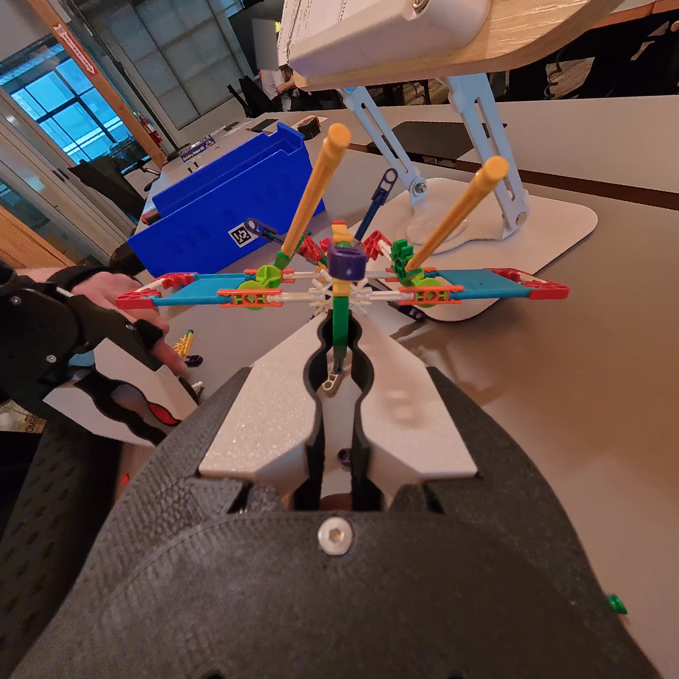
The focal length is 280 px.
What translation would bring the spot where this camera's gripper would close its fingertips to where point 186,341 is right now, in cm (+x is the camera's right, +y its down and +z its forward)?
(-19.0, 1.8, 20.1)

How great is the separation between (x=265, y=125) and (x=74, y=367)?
1488 mm

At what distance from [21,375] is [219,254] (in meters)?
0.297

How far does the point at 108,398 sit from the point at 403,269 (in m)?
0.248

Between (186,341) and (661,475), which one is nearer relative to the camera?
(661,475)

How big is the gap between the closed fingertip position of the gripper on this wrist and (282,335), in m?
0.161

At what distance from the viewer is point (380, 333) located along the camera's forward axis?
0.112 meters

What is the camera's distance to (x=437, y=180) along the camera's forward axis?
1.214ft

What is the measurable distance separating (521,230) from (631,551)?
9.29 inches

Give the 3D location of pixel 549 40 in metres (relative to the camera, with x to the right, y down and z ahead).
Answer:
(0.071, -0.101, 0.096)

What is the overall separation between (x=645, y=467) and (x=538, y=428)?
0.043 m

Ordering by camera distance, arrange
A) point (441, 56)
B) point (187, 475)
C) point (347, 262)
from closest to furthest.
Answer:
point (187, 475), point (347, 262), point (441, 56)

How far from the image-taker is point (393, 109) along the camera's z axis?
665mm

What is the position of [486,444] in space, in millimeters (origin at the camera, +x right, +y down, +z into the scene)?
(36, 26, 70)

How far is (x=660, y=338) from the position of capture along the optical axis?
0.544 ft

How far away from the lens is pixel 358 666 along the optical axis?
0.121 ft

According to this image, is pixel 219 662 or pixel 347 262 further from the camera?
pixel 347 262

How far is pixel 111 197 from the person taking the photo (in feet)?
5.993

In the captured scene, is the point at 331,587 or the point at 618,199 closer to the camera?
the point at 331,587

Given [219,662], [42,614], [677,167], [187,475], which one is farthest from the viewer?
[677,167]

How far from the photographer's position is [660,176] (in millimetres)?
240

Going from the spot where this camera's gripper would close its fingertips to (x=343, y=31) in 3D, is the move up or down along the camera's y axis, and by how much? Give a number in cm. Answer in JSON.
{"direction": "up", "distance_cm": 16.1}

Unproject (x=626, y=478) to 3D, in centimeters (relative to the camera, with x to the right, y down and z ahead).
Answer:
(13.6, 6.6, 13.5)

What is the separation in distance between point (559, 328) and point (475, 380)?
6.6 centimetres

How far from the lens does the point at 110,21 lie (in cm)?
455.2

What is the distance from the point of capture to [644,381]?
155mm

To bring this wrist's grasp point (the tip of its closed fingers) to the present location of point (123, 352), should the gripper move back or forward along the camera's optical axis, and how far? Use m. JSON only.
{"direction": "forward", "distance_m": 0.058}
